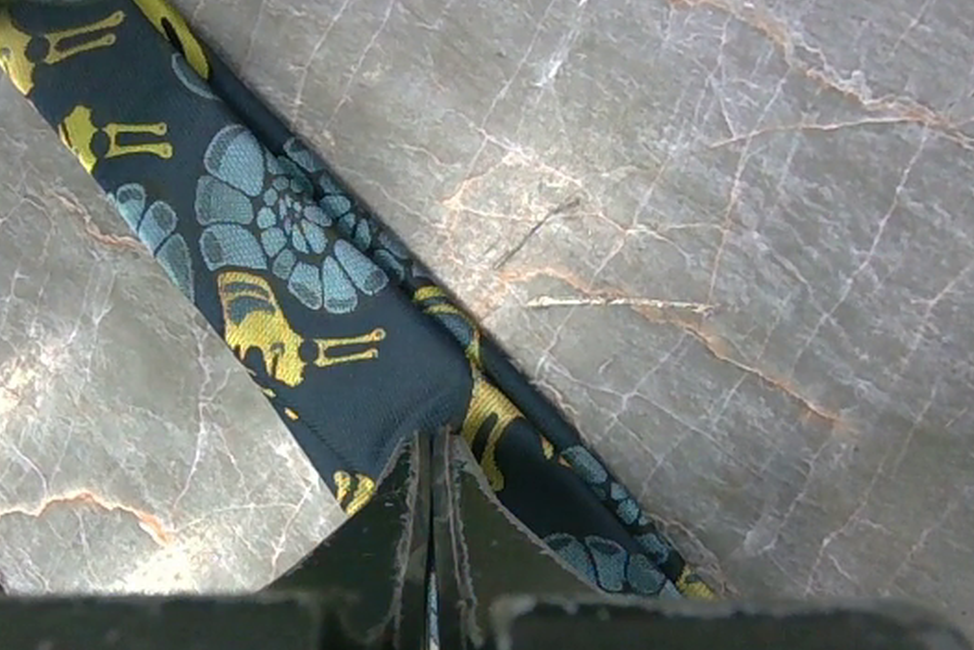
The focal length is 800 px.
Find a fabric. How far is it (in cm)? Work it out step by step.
Position in the image: (378, 367)
Edges: (208, 323), (349, 194)
Apparent span = sqrt((349 - 208)^2 + (323 - 194)^2) = 191 px
Real span: about 3.8 cm
Distance = focal length * real span / apparent span = 800 * 3.8 / 191 = 15.9 cm
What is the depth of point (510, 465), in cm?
14.4
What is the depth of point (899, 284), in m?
0.130
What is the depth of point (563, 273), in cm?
14.9
